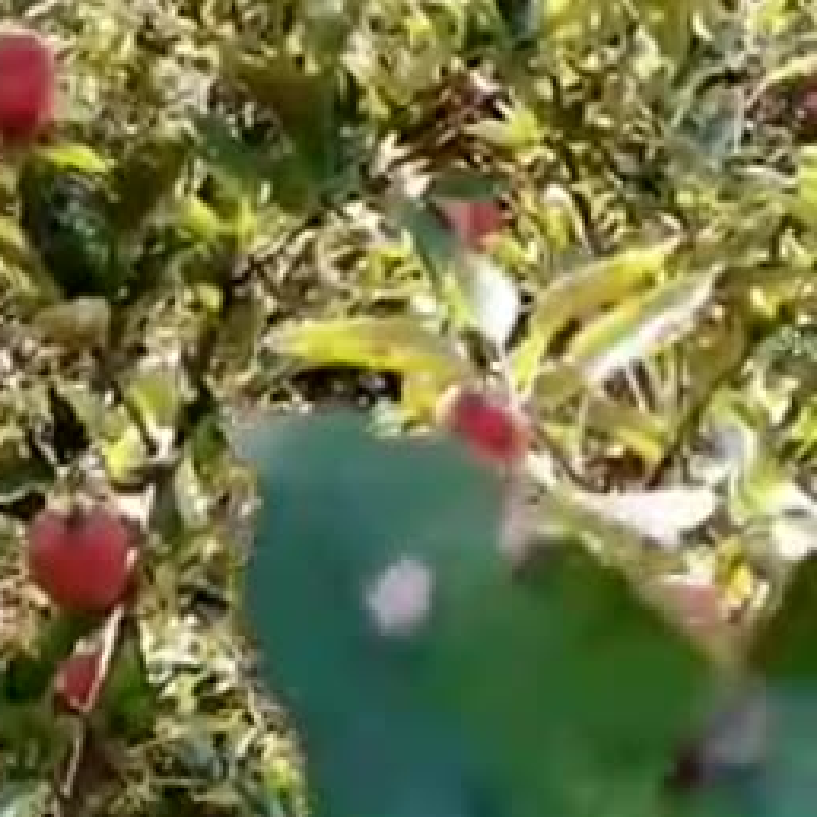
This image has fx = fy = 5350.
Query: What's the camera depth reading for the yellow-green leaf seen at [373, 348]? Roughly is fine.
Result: Its depth is about 2.8 meters.
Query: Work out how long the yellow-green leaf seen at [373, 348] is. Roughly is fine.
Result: That's around 0.1 meters.
